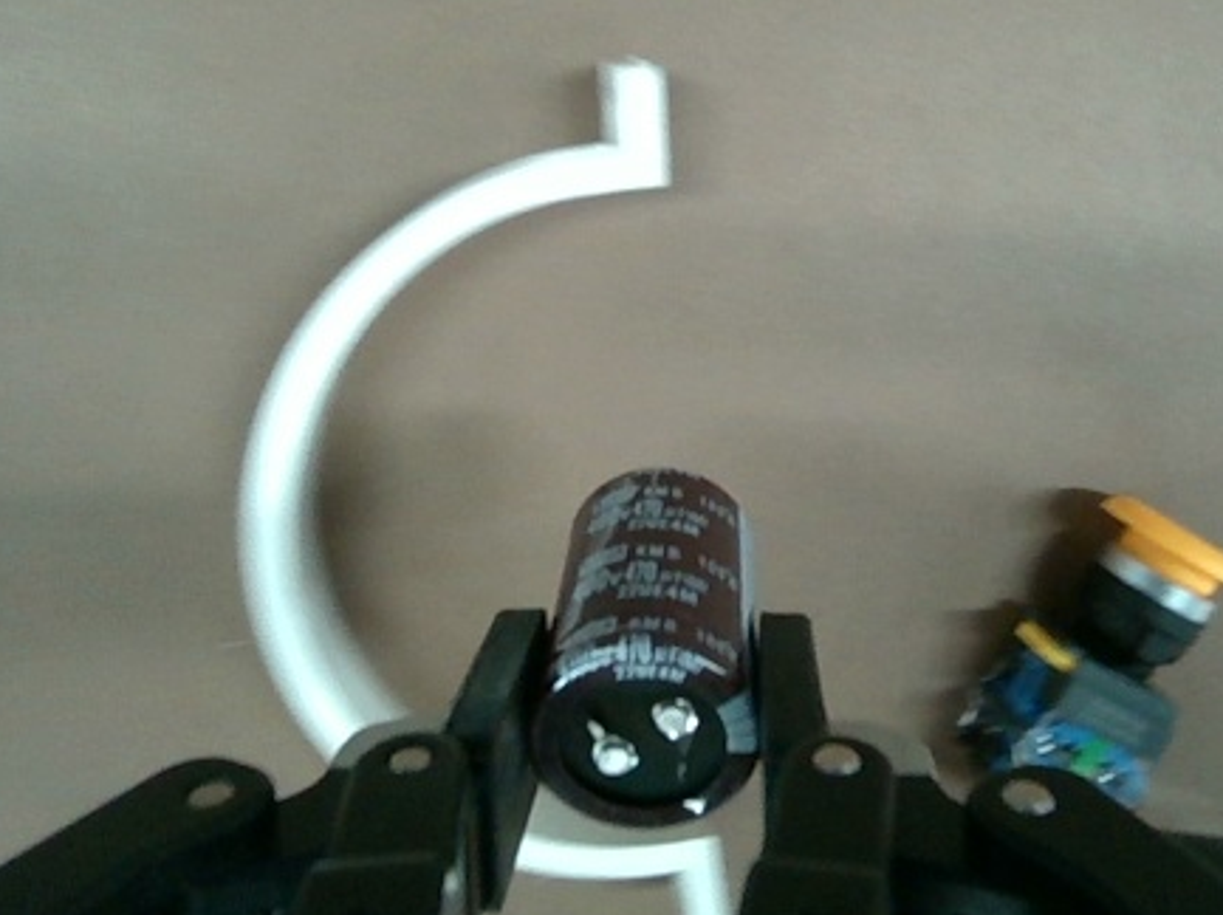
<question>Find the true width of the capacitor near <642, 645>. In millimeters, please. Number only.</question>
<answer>26</answer>
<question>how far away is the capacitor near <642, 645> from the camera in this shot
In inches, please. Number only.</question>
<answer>5.3</answer>
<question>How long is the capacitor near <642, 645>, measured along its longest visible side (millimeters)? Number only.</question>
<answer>51</answer>
